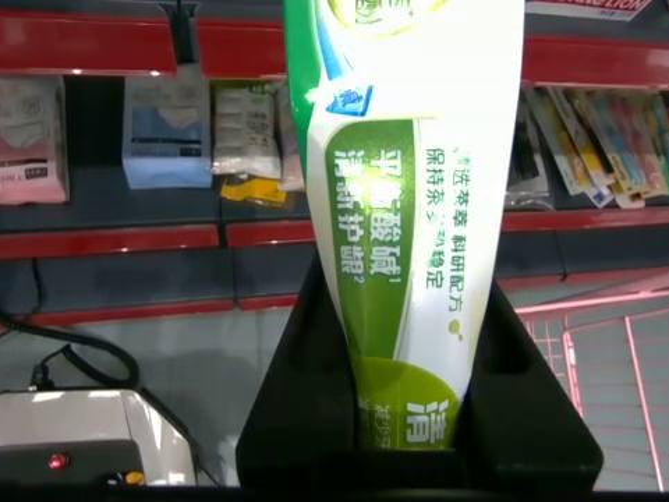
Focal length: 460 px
Who is nearer to the camera, pixel (552, 194) or pixel (629, 480)? Reply in plain English.
=> In the depth comparison of pixel (552, 194) and pixel (629, 480), the closer one is pixel (552, 194).
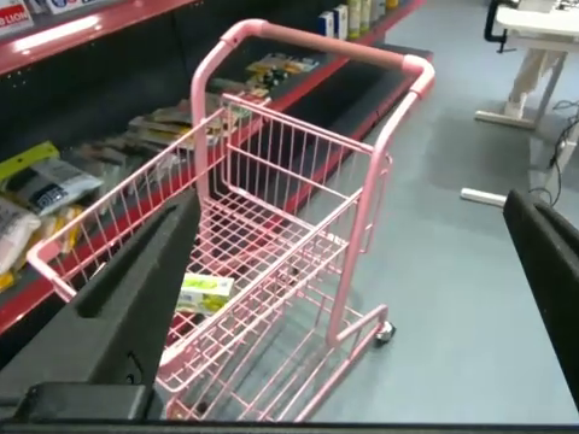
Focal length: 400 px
Who is nearer to the camera, the box located at (206, 289) or pixel (278, 352)? Reply in plain English.
=> In the depth comparison of the box located at (206, 289) and pixel (278, 352), the closer one is the box located at (206, 289).
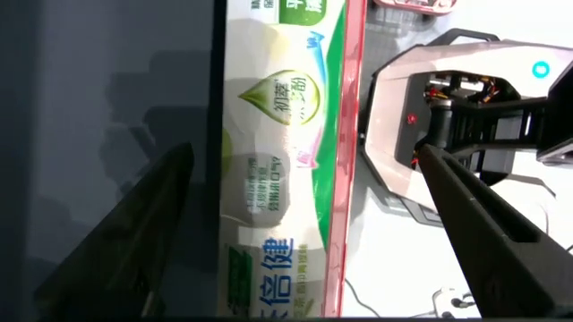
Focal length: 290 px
Who is nearer to the camera, pixel (215, 39) or pixel (354, 299)? Reply in plain English.
=> In the depth comparison of pixel (215, 39) and pixel (354, 299), the closer one is pixel (215, 39).
